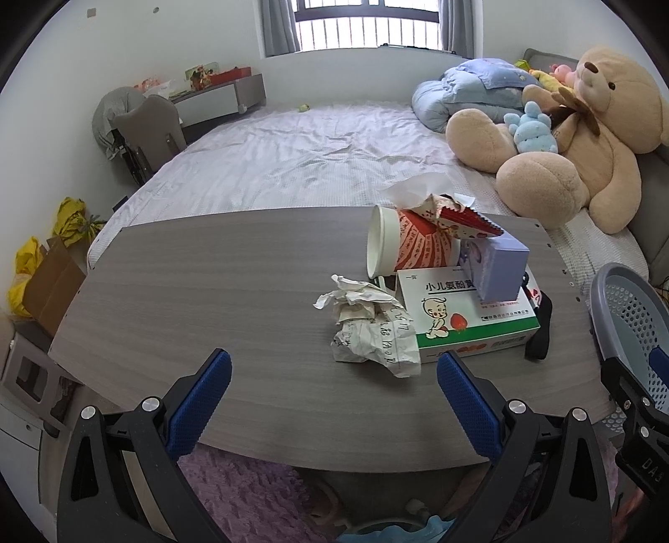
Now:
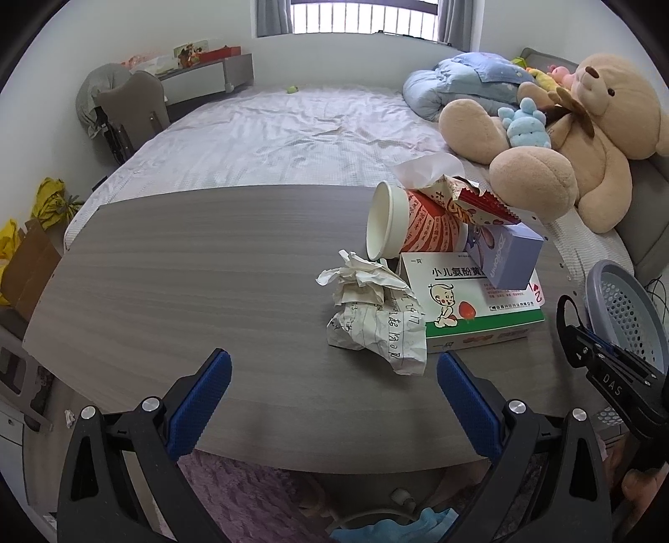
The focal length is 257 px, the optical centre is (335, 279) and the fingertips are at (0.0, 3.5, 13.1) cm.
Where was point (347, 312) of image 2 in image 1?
[345, 329]
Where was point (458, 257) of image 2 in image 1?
[452, 272]
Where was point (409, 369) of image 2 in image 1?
[406, 371]
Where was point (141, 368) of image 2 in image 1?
[159, 374]
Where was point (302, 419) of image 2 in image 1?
[309, 420]
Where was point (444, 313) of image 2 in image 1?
[436, 325]
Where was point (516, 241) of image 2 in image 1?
[498, 254]
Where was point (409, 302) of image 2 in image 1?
[397, 312]
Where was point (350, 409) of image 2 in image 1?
[354, 411]
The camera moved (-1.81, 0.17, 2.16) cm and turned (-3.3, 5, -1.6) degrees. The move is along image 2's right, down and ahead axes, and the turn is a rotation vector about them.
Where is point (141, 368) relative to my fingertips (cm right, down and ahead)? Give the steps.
In image 1: (159, 374)
Lens distortion: too large to triangulate
Depth by eye ≈ 16.5 cm
Right of the camera ≈ -16.7 cm
Down from the camera ≈ 7.7 cm
From the fingertips = (right, down, depth) - fingertips = (-16.7, 7.7, 16.5) - (0.0, 3.5, 13.1) = (-16.7, 4.2, 3.4) cm
Is that point where the fingertips would close? no
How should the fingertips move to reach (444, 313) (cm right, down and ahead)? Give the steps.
In image 1: (436, 325)
Lens distortion: small
Corrected for the turn = (436, 325) rotated by (3.3, -5, 1.6) degrees = (409, 311)
Disparity in x = 409 - 444 = -35 px
Pixels from centre = 409 - 335 = 74 px
Depth = (focal length · move right - pixels from centre · move ahead) / disparity = (257 · (-1.81) - 74 · 2.16) / (-35) = (-465.17 - 159.84) / (-35) = -625.01 / (-35) = 17.9 cm
Right of the camera ≈ 8.2 cm
Down from the camera ≈ 2.5 cm
From the fingertips = (right, down, depth) - fingertips = (8.2, 2.5, 17.9) - (0.0, 3.5, 13.1) = (8.2, -1.0, 4.8) cm
Is that point where the fingertips would close? no
